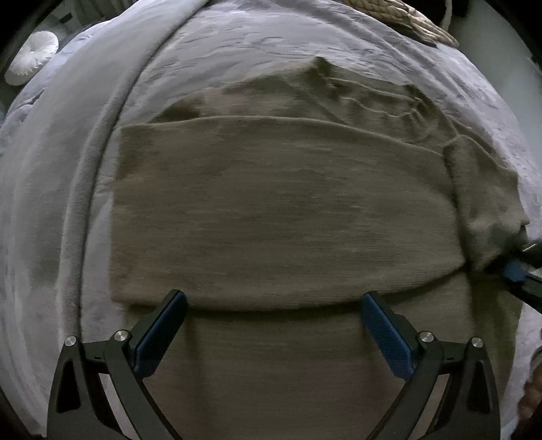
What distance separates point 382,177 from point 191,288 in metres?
0.139

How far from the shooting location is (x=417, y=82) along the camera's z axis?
15.8 cm

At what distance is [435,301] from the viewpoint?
0.105 m

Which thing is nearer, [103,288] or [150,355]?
[150,355]

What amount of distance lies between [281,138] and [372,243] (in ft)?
0.286

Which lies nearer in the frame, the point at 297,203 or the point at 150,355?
the point at 150,355

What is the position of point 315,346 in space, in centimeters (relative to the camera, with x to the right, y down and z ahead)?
(2.5, 6.5, 10.0)

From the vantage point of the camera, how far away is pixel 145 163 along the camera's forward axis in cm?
12.6

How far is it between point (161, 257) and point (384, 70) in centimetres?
27.9

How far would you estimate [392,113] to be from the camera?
0.481 feet

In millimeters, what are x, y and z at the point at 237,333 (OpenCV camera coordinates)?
(-18, 58, 102)

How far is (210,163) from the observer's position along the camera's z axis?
124 mm

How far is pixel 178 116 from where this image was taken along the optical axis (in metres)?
0.142

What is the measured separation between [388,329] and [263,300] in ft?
0.207

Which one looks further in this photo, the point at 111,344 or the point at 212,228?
the point at 212,228

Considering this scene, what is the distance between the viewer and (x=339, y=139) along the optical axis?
129 mm

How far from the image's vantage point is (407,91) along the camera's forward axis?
15.0 cm
